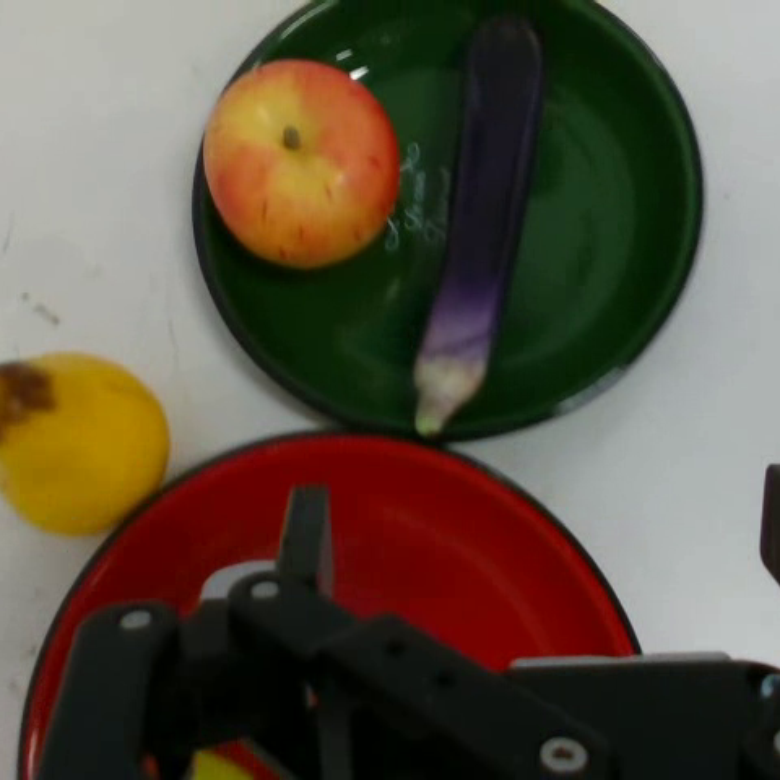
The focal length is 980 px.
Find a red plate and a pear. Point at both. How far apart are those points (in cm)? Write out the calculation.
Red plate: at (433, 527), depth ≈ 41.1 cm
Pear: at (75, 444), depth ≈ 38.0 cm
Offset across the image ≈ 14.4 cm
Depth offset = 41.1 − 38.0 = 3.1 cm
Total distance = √(offset across the image² + depth offset²) = √(14.4² + 3.1²) = 14.7 cm
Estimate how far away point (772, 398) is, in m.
0.431
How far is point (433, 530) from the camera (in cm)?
41.1
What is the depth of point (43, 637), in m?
0.432
